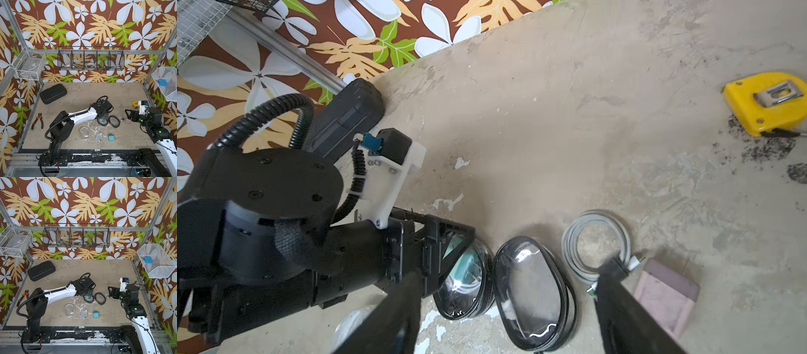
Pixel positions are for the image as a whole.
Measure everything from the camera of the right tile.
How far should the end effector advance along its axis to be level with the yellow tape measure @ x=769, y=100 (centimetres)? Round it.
17 centimetres forward.

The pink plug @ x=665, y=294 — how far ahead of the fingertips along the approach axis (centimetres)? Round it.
Roughly 8 centimetres.

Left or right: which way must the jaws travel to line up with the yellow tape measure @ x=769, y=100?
Confirmed: right.

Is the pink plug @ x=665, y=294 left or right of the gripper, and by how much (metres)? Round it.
0.13 metres right or so.

